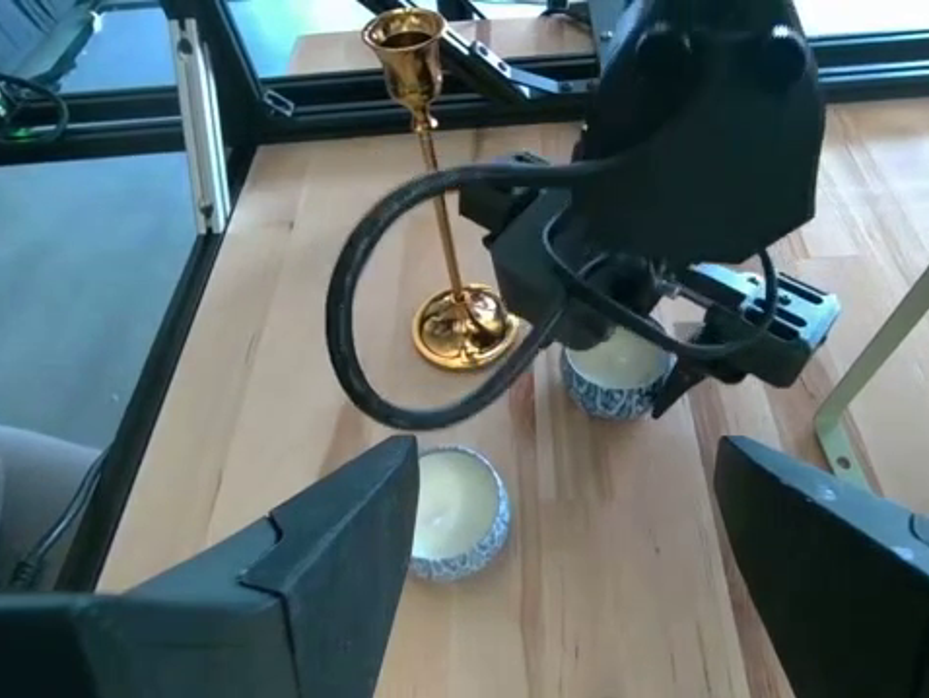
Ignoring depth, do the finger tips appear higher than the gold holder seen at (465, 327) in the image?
no
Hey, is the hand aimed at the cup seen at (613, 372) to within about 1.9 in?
no
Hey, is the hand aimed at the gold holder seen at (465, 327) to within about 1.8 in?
no
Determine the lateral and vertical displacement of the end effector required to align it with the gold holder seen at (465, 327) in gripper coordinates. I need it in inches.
1.8 in left, then 2.6 in down
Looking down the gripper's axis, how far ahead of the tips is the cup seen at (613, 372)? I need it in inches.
about 8.5 in
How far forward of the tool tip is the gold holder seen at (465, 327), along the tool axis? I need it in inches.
about 10.7 in
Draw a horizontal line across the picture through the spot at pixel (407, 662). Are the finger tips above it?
yes
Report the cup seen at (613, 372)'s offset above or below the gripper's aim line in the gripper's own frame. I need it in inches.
2.9 in down
